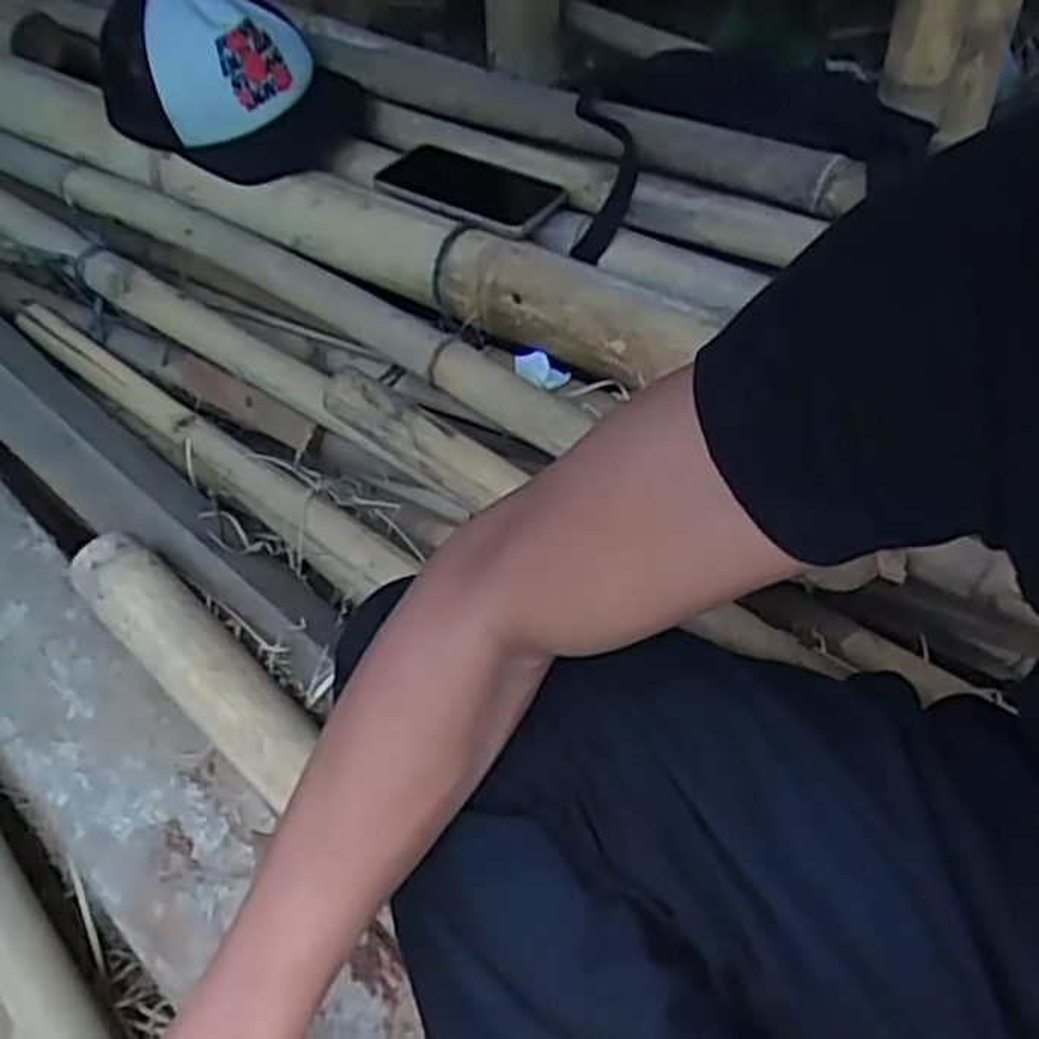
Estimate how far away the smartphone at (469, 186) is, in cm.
80.8
